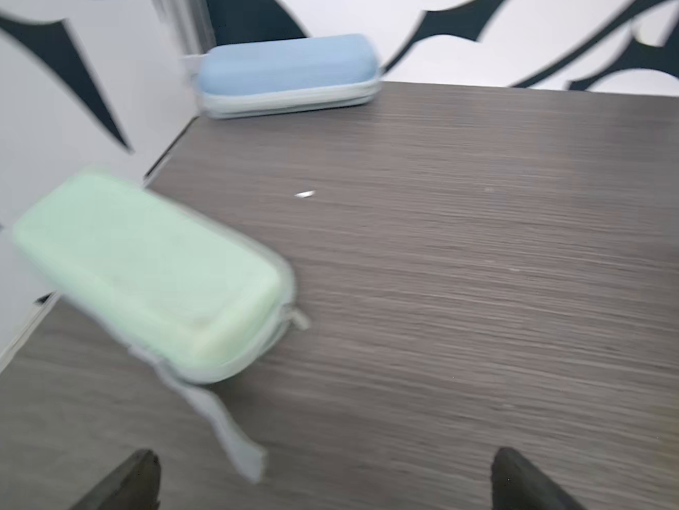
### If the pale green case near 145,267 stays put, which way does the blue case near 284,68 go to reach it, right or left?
left

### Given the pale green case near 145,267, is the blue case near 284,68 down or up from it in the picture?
up

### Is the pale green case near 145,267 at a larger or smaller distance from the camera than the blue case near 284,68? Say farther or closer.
closer

